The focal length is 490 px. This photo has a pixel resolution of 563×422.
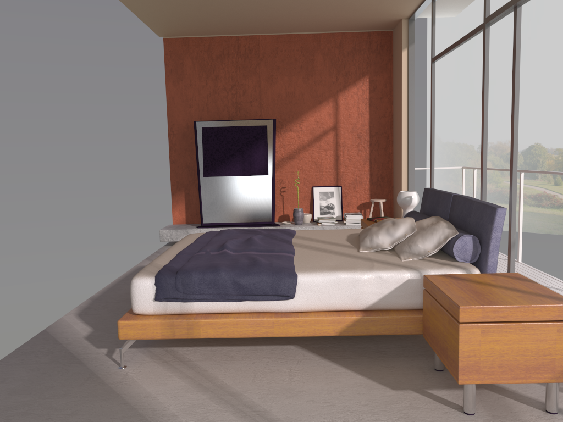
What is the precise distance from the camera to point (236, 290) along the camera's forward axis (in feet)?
9.87

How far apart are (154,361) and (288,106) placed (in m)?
5.15

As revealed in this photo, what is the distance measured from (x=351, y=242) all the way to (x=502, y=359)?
1.84m

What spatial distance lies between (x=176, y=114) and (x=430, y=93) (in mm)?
19189

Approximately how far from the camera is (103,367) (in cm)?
307

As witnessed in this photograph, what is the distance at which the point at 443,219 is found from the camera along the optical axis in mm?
3634

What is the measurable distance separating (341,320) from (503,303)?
992 mm

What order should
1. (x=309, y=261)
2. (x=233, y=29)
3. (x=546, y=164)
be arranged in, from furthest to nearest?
(x=546, y=164) > (x=233, y=29) > (x=309, y=261)

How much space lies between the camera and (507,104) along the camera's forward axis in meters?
21.8

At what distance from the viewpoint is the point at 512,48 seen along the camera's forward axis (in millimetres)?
21389

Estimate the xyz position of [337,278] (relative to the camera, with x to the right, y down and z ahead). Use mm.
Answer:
(350, 418, 3029)

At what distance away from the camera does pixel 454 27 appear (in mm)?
22895

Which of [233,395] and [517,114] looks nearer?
[233,395]

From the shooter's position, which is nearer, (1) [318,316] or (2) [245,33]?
(1) [318,316]

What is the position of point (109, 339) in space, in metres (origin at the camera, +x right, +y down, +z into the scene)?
(-1.25, 0.94, 3.54)

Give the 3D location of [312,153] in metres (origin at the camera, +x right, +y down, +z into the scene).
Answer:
(0.48, -0.90, 7.58)

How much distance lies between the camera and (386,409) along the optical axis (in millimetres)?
2479

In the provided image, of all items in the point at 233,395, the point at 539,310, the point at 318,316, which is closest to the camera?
the point at 539,310

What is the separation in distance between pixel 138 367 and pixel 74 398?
45 cm

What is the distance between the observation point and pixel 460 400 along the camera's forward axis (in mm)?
2542

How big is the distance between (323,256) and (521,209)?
9.55 feet

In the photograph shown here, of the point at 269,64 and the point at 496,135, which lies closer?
the point at 269,64

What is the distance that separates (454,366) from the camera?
2.39 meters
